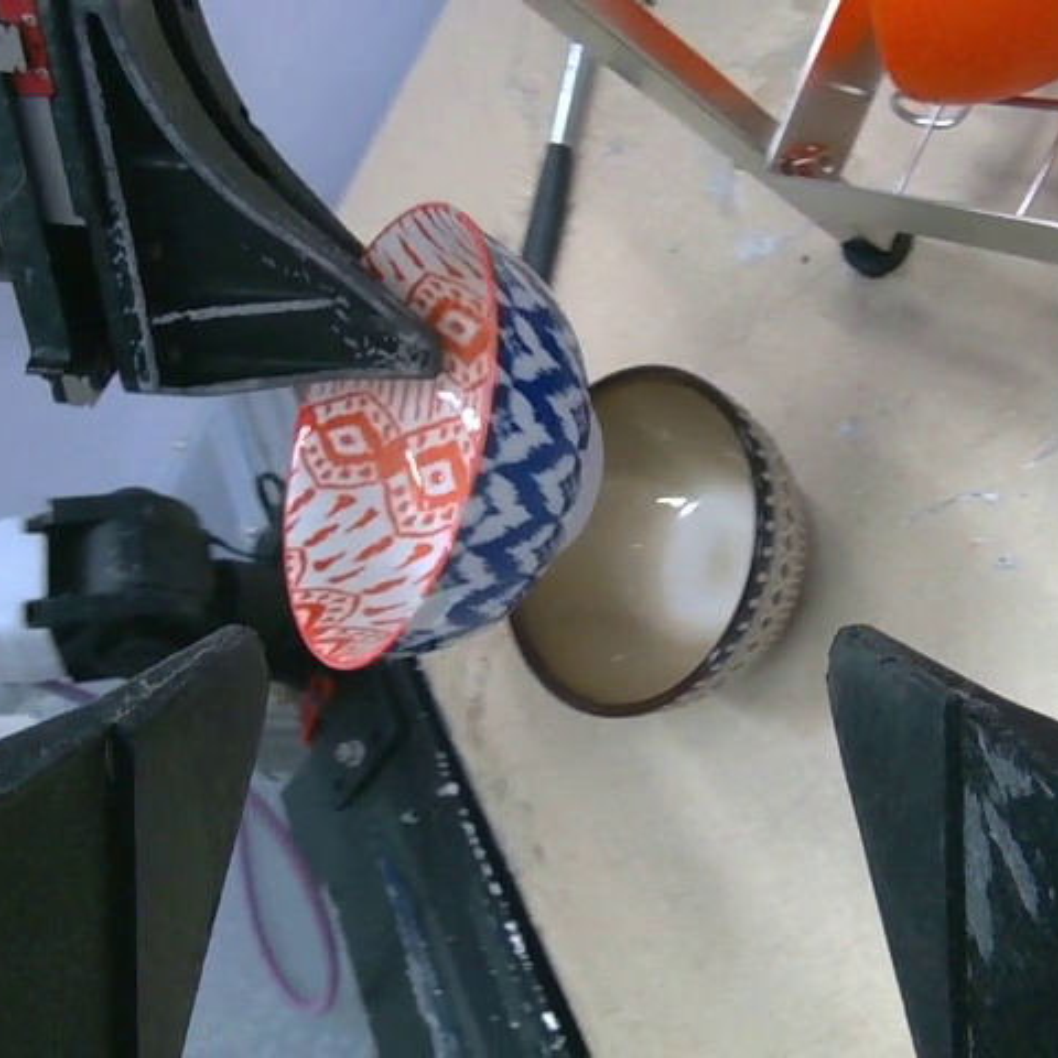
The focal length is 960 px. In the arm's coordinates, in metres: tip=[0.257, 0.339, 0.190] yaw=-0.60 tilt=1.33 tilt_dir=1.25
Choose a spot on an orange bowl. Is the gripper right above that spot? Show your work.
Orange bowl: pixel (970, 49)
Where the gripper would land: (1028, 727)
Gap right in the picture ≈ 0.049 m (measured in the arm's xy plane; from this camera angle, the point appears left of the landing spot)
Gap up in the picture ≈ 0.133 m
Picture right, in the arm's axes = (cos(yaw), sin(yaw)) = (cos(-0.60), sin(-0.60)) = (0.825, -0.565)
Picture up, in the arm's axes = (-sin(yaw), cos(yaw)) = (0.565, 0.825)
Move = gap right × picture right + gap up × picture up = 0.049 × (0.825, -0.565) + 0.133 × (0.565, 0.825) = (0.116, 0.082) m
Goal = tip + move = (0.257, 0.339) + (0.116, 0.082) = (0.373, 0.421) m
Distance to move = √(0.116² + 0.082²) = 0.142 m
Lined up (within 0.02 m)? 0.142 ≥ 0.02, so no
